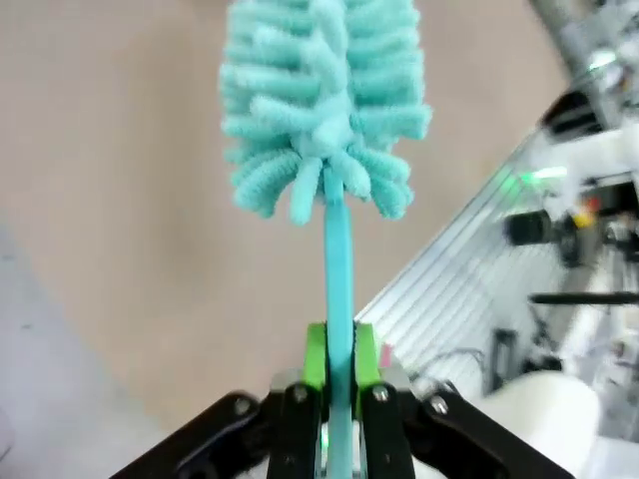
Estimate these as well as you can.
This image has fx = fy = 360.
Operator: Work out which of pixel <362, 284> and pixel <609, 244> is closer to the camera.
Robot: pixel <362, 284>
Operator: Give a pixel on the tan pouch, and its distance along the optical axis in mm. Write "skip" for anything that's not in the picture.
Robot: skip
